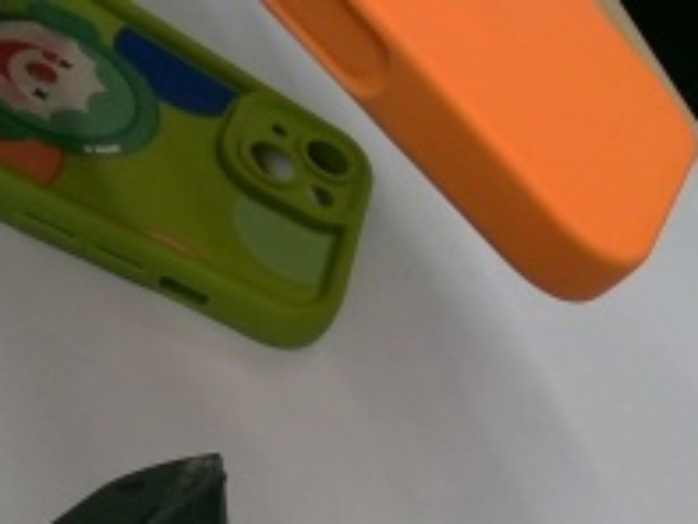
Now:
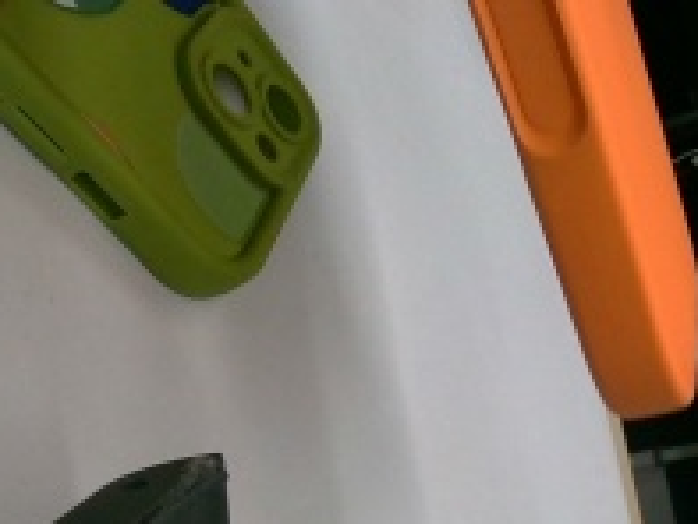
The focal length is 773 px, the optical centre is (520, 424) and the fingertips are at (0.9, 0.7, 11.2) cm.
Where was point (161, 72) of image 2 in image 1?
[206, 172]
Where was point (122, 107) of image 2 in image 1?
[180, 214]
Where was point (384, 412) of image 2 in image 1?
[524, 390]
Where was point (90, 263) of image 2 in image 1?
[200, 350]
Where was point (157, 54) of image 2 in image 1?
[199, 159]
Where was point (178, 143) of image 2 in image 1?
[237, 223]
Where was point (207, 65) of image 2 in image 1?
[243, 149]
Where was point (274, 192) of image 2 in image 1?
[338, 232]
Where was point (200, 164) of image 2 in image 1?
[262, 233]
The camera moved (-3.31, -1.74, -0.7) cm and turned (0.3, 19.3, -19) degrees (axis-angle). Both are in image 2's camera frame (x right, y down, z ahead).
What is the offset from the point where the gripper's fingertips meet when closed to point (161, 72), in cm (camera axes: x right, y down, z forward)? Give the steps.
Same point in image 1: (206, 172)
Lens distortion: small
Corrected for the turn = (206, 172) rotated by (-0.3, -19.3, 19) degrees = (-22, -29)
Shift in x = -22 - 161 = -183 px
Pixels from centre = -22 - 520 = -542 px
Depth = (focal length * move right - pixels from centre * move ahead) / shift = (773 * (-3.31) - (-542) * (-0.7)) / (-183) = (-2558.63 - 379.4) / (-183) = -2938.03 / (-183) = 16.1 cm
Right of the camera = (x - centre x) * depth / focal length = (161 - 520) * 16.1 / 773 = -7.5 cm
Down from the camera = (y - centre y) * depth / focal length = (72 - 424) * 16.1 / 773 = -7.3 cm
From the fingertips = (right, down, depth) - fingertips = (-7.5, -7.3, 16.1) - (0.9, 0.7, 11.2) = (-8.4, -8.0, 4.9) cm
Would closing now pinch that exact spot? no
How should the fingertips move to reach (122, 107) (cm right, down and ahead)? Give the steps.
Same point in image 1: (180, 214)
Lens distortion: small
Corrected for the turn = (180, 214) rotated by (-0.3, -19.3, 19) degrees = (-76, 1)
Shift in x = -76 - 122 = -198 px
Pixels from centre = -76 - 520 = -596 px
Depth = (focal length * move right - pixels from centre * move ahead) / shift = (773 * (-3.31) - (-596) * (-0.7)) / (-198) = (-2558.63 - 417.2) / (-198) = -2975.83 / (-198) = 15.0 cm
Right of the camera: about -7.8 cm
Down from the camera: about -6.3 cm
From the fingertips = (right, down, depth) - fingertips = (-7.8, -6.3, 15.0) - (0.9, 0.7, 11.2) = (-8.7, -7.0, 3.8) cm
Would closing now pinch that exact spot? no
